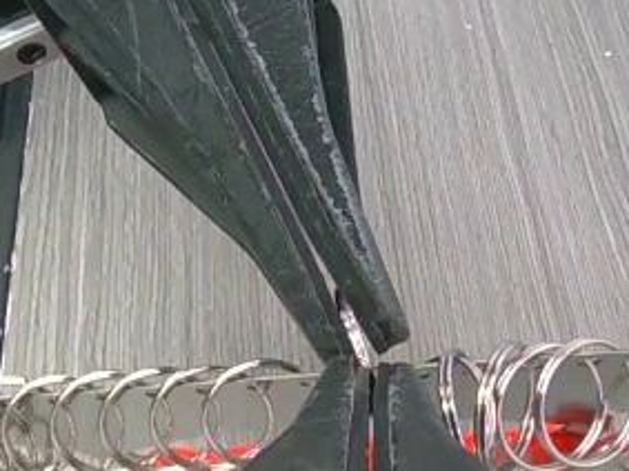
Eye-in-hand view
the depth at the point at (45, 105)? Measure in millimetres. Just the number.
423
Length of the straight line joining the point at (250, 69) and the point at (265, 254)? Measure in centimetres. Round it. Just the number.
3
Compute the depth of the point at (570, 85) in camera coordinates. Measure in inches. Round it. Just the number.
17
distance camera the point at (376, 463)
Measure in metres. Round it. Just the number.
0.10
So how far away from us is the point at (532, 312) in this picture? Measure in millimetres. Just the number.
362
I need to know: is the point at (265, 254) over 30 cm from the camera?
nope
